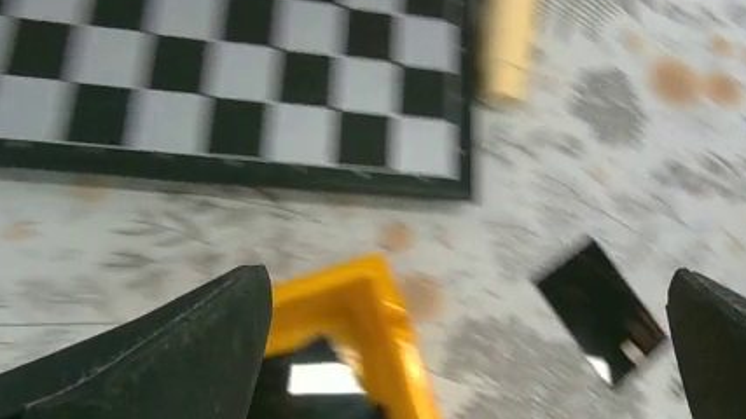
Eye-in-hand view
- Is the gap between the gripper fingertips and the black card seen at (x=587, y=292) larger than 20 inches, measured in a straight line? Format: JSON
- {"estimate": false}
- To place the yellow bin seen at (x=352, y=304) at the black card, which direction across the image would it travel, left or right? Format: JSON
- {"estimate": "right"}
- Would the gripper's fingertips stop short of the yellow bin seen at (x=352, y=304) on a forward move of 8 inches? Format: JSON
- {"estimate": false}
